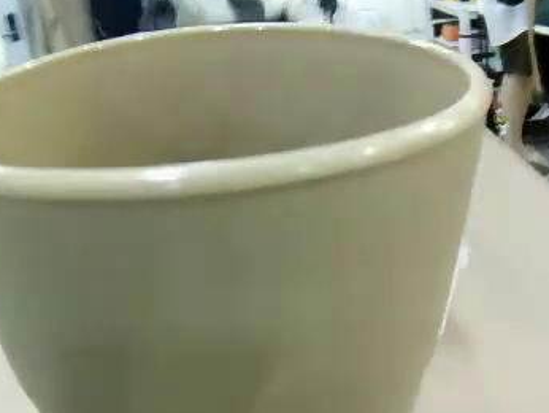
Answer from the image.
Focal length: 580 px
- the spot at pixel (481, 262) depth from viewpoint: 17.9 inches
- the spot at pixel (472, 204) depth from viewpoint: 21.3 inches
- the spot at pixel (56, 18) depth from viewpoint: 137.3 inches
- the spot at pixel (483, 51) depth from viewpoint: 104.9 inches
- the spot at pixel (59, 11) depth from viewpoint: 137.5 inches
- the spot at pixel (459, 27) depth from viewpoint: 108.9 inches
